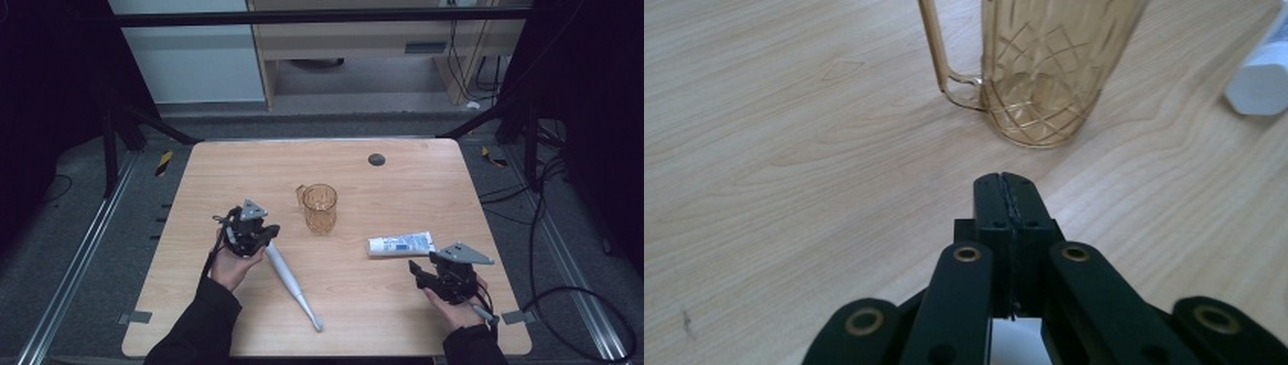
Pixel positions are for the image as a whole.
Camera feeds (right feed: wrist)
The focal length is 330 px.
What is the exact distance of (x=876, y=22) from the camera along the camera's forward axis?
269mm

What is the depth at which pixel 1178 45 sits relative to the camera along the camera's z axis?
0.854 ft

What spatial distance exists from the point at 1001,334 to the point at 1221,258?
126mm

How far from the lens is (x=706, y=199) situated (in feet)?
0.612

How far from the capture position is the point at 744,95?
0.227 metres

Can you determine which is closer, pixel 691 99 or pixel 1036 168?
pixel 1036 168

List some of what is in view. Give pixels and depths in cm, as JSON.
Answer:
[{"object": "amber mug", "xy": [1039, 69], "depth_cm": 16.1}]

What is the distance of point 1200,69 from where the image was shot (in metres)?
0.247

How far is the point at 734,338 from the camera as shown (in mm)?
152

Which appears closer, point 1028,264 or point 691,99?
point 1028,264

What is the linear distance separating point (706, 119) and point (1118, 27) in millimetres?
251

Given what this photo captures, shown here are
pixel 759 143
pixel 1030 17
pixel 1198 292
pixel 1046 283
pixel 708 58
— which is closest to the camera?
pixel 1046 283

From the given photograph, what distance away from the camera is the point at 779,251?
17.2 cm

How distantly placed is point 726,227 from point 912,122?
121mm

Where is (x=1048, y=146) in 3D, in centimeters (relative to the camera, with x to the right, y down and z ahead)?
(5.1, -2.2, 20.6)

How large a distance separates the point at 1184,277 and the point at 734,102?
0.967 feet

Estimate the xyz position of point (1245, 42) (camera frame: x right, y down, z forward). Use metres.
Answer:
(0.225, -0.113, 0.263)

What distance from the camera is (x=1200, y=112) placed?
225mm
